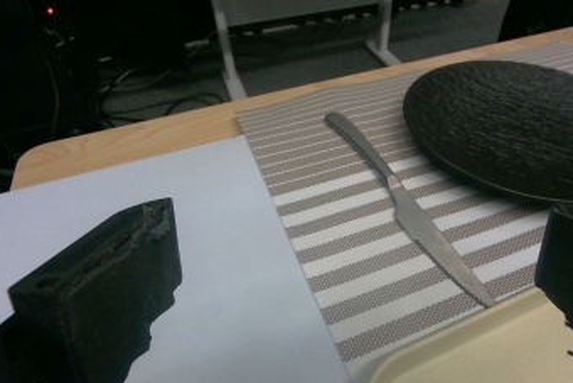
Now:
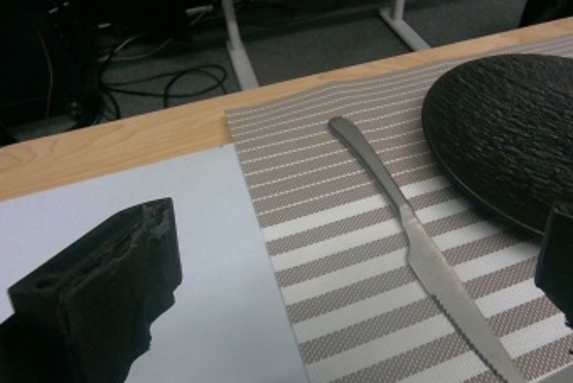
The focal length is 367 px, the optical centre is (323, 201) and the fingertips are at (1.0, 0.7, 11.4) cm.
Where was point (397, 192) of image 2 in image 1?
[385, 166]
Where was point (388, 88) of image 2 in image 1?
[374, 92]
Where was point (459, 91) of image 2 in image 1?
[434, 90]
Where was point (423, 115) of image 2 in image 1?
[405, 108]
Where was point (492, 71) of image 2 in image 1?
[462, 74]
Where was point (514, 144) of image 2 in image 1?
[481, 129]
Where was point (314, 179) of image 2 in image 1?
[314, 160]
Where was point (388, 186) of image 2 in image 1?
[377, 162]
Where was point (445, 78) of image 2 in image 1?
[422, 79]
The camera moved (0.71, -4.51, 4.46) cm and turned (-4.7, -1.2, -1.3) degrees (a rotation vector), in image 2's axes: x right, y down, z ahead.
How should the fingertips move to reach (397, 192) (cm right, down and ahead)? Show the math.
Same point in image 1: (385, 166)
Lens distortion: small
With the camera's turn undone = (385, 166) rotated by (4.7, 1.2, 1.3) degrees = (395, 137)
Parallax in y = 137 − 192 = -55 px
Pixels from centre = 137 − 201 = -64 px
Depth = (focal length × move down − pixels from centre × move ahead) / parallax = (367 × (-4.51) − (-64) × 4.46) / (-55) = (-1655.17 − (-285.44)) / (-55) = -1369.73 / (-55) = 24.9 cm
Right of the camera = (x − centre x) × depth / focal length = (397 − 323) × 24.9 / 367 = 5.0 cm
Down from the camera = (y − centre y) × depth / focal length = (192 − 201) × 24.9 / 367 = -0.6 cm
From the fingertips = (right, down, depth) − fingertips = (5.0, -0.6, 24.9) − (1.0, 0.7, 11.4) = (4.0, -1.3, 13.5) cm
Between the fingers? no
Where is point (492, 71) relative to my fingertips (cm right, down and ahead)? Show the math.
Same point in image 1: (462, 74)
Lens distortion: small
With the camera's turn undone = (462, 74) rotated by (4.7, 1.2, 1.3) degrees = (479, 41)
Parallax in y = 41 − 71 = -30 px
Pixels from centre = 41 − 201 = -160 px
Depth = (focal length × move down − pixels from centre × move ahead) / parallax = (367 × (-4.51) − (-160) × 4.46) / (-30) = (-1655.17 − (-713.6)) / (-30) = -941.57 / (-30) = 31.4 cm
Right of the camera = (x − centre x) × depth / focal length = (492 − 323) × 31.4 / 367 = 14.5 cm
Down from the camera = (y − centre y) × depth / focal length = (71 − 201) × 31.4 / 367 = -11.1 cm
From the fingertips = (right, down, depth) − fingertips = (14.5, -11.1, 31.4) − (1.0, 0.7, 11.4) = (13.5, -11.8, 20.0) cm
Between the fingers? no
